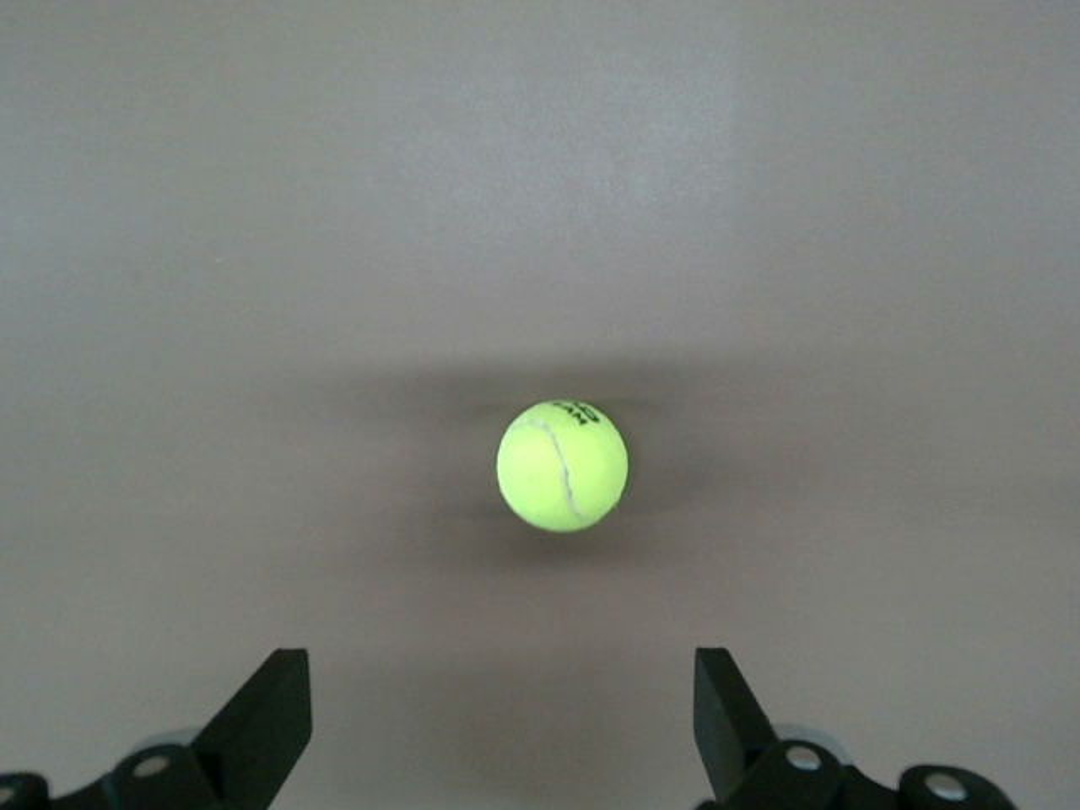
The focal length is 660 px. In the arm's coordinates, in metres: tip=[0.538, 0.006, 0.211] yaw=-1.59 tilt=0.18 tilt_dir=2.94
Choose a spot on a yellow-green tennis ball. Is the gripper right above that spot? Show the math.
Yellow-green tennis ball: at (561, 464)
Going straight down, the gripper lands at: (534, 458)
Gap right in the image ≈ 0.012 m
Gap up in the image ≈ -0.002 m
Image right, in the arm's axes = (cos(yaw), sin(yaw)) = (cos(-1.59), sin(-1.59)) = (-0.019, -1.000)
Image up, in the arm's axes = (-sin(yaw), cos(yaw)) = (1.000, -0.019)
Move = gap right × image right + gap up × image up = 0.012 × (-0.019, -1.000) + (-0.002) × (1.000, -0.019) = (-0.002, -0.012) m
New position = tip + move = (0.538, 0.006) + (-0.002, -0.012) = (0.536, -0.006) m
Length of the move = √((-0.002)² + (-0.012)²) = 0.012 m
Lined up (within 0.02 m)? 0.012 < 0.02, so yes
